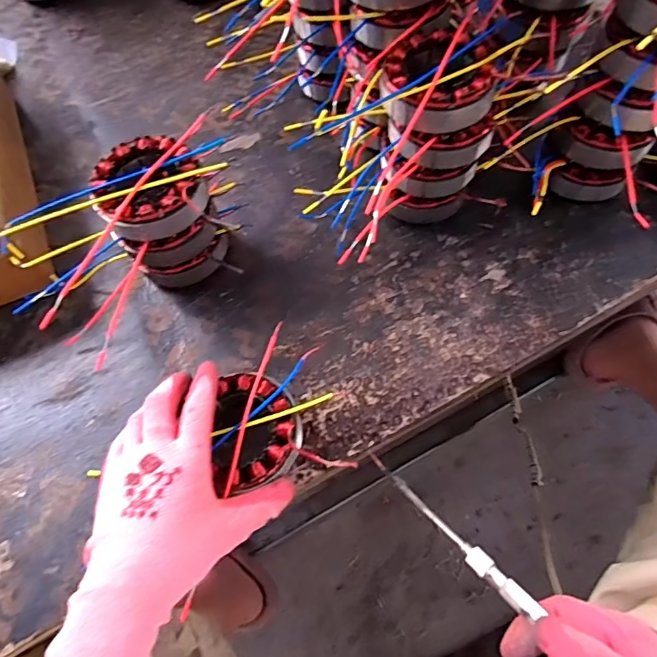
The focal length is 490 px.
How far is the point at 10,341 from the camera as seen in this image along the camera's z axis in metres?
0.448

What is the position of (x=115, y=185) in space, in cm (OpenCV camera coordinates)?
(-16.9, -11.5, 38.4)

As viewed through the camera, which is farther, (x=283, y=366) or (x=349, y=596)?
(x=349, y=596)

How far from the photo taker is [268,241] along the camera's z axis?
47.8cm

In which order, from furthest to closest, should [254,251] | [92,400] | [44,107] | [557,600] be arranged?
[44,107], [254,251], [92,400], [557,600]

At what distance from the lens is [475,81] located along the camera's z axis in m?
0.348

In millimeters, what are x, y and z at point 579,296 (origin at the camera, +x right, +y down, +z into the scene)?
(223, -30, 428)

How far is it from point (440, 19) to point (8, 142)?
42.9 centimetres

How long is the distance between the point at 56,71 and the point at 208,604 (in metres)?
0.705

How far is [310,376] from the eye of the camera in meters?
0.419

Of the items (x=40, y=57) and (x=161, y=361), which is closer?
(x=161, y=361)

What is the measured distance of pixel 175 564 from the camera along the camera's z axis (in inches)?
11.62

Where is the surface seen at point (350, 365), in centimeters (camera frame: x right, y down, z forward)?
(1.9, 3.0, 42.0)

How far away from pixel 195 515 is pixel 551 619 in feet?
0.725

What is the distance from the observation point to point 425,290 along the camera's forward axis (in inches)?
17.46

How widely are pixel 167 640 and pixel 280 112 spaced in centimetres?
53.7

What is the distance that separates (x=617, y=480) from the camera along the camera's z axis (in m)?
0.853

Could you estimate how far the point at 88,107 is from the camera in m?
0.575

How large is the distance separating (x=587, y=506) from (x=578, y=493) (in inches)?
0.90

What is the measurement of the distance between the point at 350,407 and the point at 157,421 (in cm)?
15.0

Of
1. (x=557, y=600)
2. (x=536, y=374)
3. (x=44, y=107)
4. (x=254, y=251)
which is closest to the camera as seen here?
(x=557, y=600)

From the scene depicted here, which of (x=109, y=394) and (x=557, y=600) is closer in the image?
(x=557, y=600)

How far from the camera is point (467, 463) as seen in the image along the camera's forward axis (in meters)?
0.926
